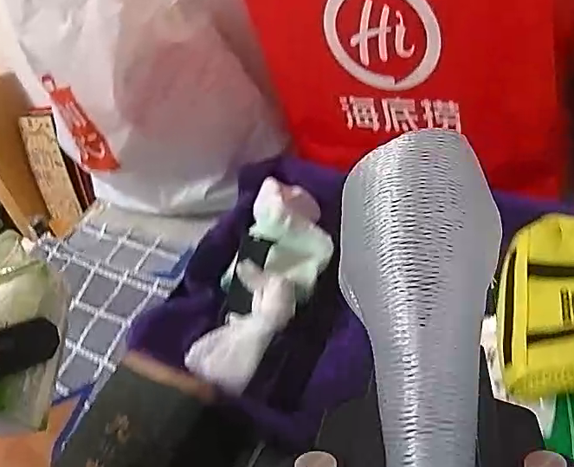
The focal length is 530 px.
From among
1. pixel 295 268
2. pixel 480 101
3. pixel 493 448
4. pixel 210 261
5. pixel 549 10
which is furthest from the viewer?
pixel 210 261

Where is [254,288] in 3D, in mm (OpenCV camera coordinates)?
(-22, 35, 346)

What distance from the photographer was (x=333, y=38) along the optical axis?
35.5 centimetres

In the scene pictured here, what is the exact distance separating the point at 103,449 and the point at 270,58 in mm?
301

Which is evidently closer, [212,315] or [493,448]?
[493,448]

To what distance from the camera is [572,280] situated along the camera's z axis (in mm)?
259

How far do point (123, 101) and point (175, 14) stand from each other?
0.290ft

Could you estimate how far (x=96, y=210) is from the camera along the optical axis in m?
0.58

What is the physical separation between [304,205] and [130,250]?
197mm

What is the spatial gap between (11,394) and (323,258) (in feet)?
0.78

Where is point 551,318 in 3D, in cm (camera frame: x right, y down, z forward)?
(13.4, 4.5, 24.7)

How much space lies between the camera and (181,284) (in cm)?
40.0

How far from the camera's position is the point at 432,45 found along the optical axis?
1.034ft

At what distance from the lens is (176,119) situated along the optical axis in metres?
0.43

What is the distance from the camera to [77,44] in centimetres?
38.3

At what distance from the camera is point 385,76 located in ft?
1.16

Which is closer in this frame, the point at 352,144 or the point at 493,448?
the point at 493,448

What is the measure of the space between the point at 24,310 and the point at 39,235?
636 millimetres

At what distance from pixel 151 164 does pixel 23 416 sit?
0.29 metres

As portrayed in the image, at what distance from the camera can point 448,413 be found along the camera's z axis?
80 mm

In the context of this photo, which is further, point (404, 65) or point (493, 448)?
point (404, 65)

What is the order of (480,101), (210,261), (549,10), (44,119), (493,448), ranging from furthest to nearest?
(44,119), (210,261), (480,101), (549,10), (493,448)

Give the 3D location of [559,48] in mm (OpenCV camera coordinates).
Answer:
(162, -116, 282)
